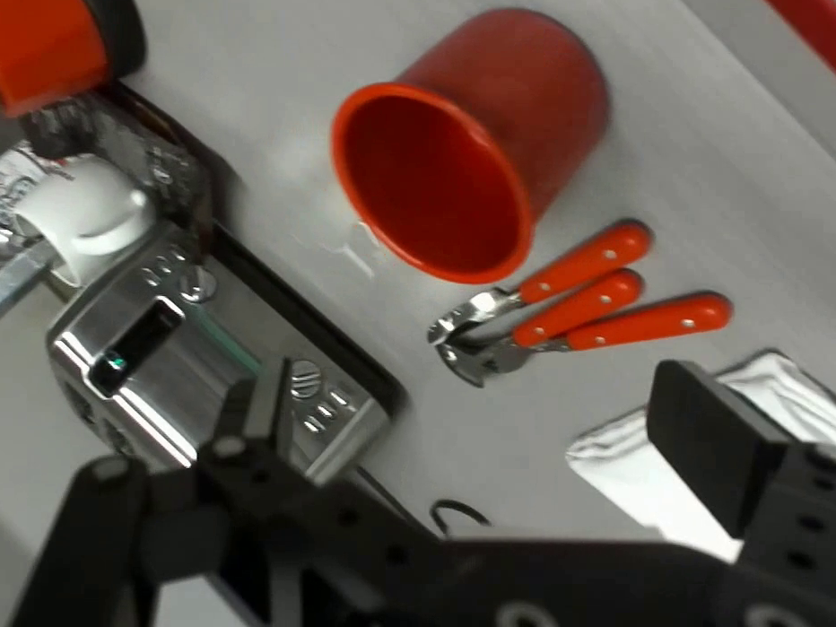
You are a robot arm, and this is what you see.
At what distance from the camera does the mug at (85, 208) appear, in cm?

Roughly 57.5 centimetres

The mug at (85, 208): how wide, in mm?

Roughly 87 millimetres

